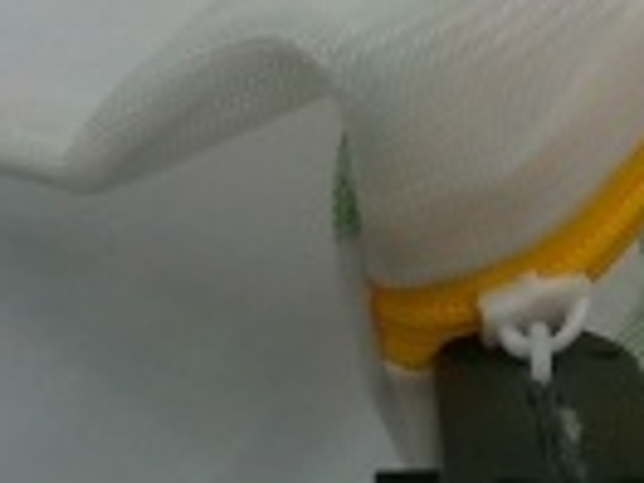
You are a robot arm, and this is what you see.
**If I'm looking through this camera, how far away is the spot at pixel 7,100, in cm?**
17 centimetres

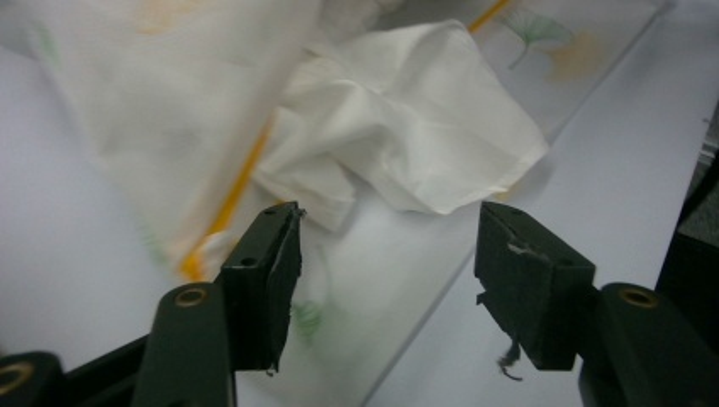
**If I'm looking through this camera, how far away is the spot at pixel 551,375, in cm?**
15 centimetres

